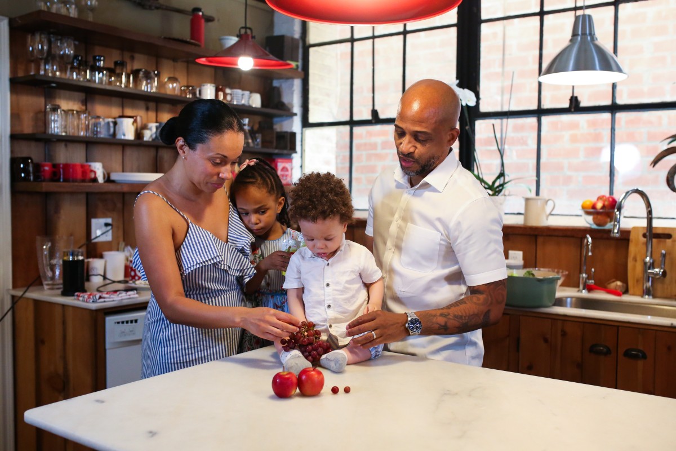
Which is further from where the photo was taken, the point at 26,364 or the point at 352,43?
the point at 352,43

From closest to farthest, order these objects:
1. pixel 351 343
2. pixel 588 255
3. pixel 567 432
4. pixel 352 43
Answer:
pixel 567 432, pixel 351 343, pixel 588 255, pixel 352 43

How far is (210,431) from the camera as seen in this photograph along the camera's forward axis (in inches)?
49.4

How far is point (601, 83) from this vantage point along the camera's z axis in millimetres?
3230

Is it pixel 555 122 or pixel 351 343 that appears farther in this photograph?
pixel 555 122

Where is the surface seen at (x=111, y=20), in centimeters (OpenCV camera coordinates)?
(-140, -127, 391)

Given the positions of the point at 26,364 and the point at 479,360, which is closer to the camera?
the point at 479,360

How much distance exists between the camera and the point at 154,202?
1.85m

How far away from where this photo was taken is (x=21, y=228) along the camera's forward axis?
3.54m

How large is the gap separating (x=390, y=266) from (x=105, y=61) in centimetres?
269

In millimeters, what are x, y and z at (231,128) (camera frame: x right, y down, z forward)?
(-319, -292, 1895)

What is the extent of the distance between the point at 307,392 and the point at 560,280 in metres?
2.13

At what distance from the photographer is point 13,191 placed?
347 cm

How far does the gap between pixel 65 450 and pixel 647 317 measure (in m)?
2.94

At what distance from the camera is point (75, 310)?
324 cm

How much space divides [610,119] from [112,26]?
9.72 feet

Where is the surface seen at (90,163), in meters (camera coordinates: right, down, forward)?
(-1.45, -0.36, 3.68)

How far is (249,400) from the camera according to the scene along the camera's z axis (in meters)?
1.44

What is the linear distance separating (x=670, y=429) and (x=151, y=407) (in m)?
1.09

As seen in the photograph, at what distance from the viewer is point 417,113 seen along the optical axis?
1.93 metres

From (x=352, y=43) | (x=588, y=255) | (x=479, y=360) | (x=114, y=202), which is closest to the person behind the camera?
(x=479, y=360)

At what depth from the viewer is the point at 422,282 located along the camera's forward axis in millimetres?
1947

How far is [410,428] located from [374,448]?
13 cm
